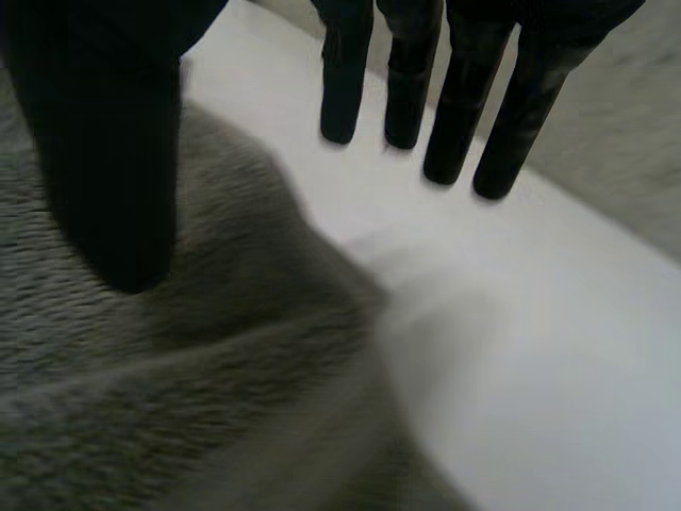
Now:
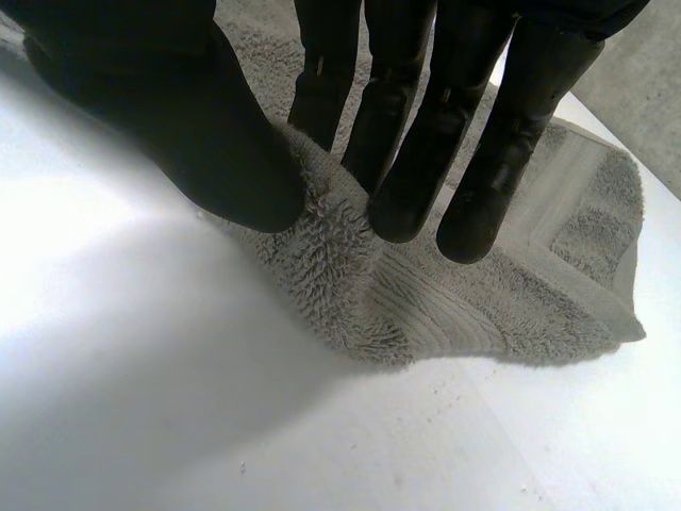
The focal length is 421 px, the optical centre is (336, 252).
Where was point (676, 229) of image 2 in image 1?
[649, 277]
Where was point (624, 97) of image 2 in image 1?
[552, 145]
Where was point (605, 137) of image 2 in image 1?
[545, 190]
